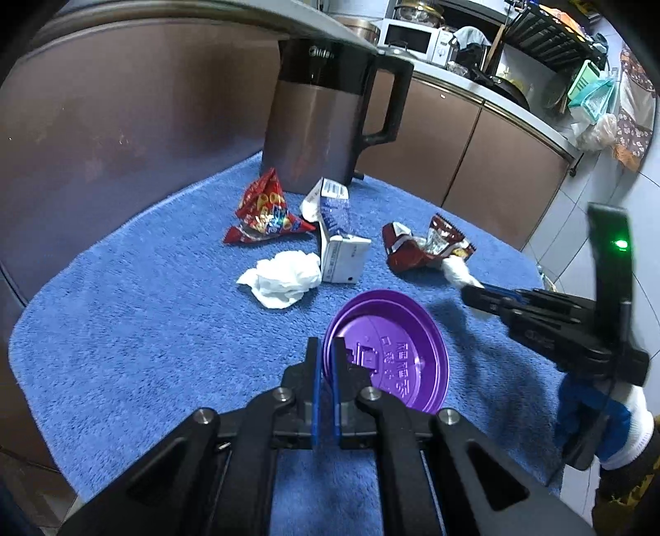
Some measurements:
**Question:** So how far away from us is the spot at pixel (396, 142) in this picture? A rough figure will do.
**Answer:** Approximately 92 cm.

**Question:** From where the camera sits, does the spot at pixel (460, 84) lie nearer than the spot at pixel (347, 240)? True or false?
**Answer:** False.

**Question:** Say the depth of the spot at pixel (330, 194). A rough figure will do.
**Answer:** Approximately 29 cm.

